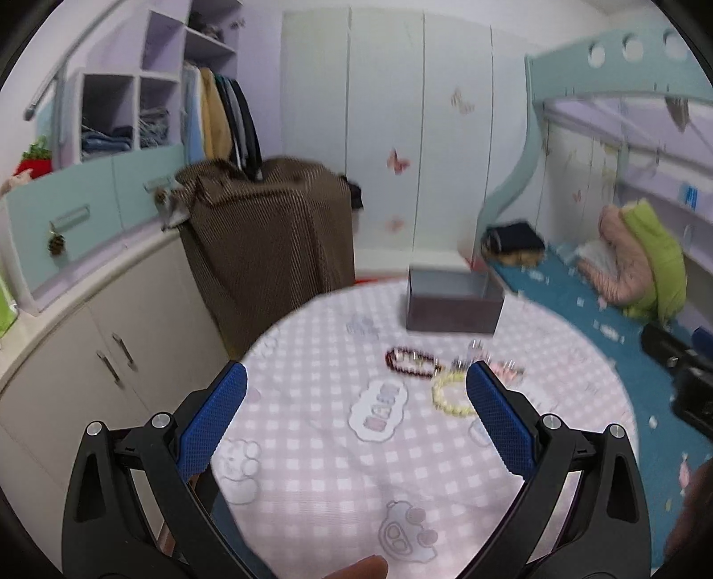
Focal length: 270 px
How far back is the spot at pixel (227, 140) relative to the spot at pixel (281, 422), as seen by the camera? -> 0.674 m more distance.
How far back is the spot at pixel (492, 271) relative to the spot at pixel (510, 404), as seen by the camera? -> 1.216 m more distance.
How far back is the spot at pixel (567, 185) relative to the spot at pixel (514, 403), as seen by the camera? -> 1.194 m more distance.
